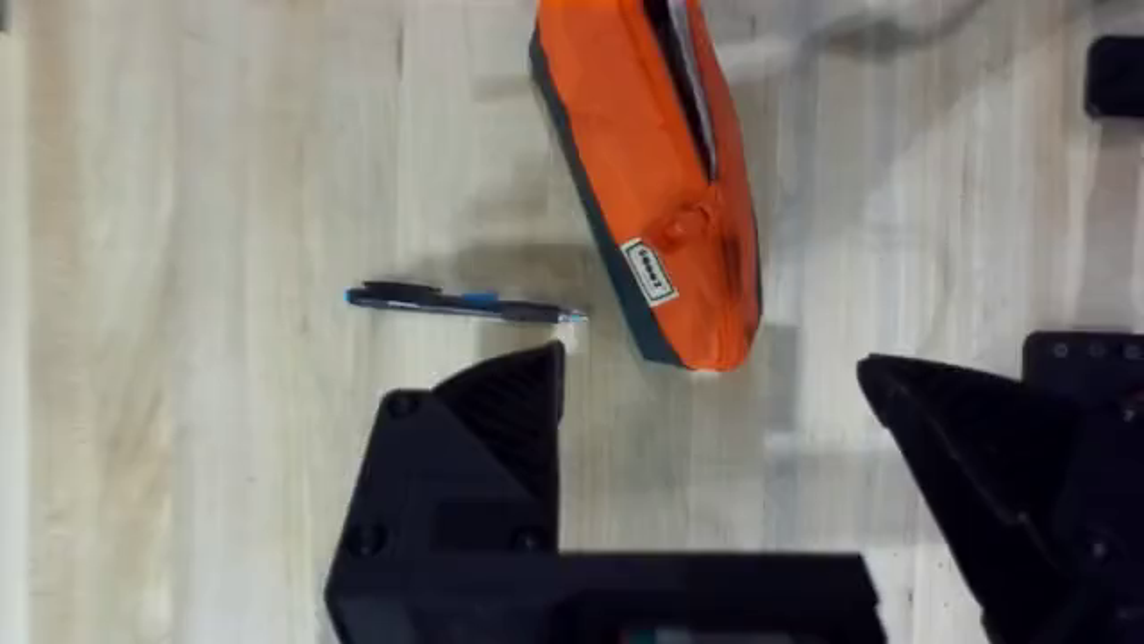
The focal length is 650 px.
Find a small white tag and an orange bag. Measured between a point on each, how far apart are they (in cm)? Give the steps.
Small white tag: at (646, 262), depth ≈ 34.6 cm
Orange bag: at (626, 65), depth ≈ 30.4 cm
Difference in the image plane ≈ 8.9 cm
Depth difference = 34.6 - 30.4 = 4.2 cm
Total distance = √(difference in the image plane² + depth difference²) = √(8.9² + 4.2²) = 9.8 cm
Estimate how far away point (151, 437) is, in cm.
40.3
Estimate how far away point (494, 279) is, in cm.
39.5
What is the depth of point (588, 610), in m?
0.105
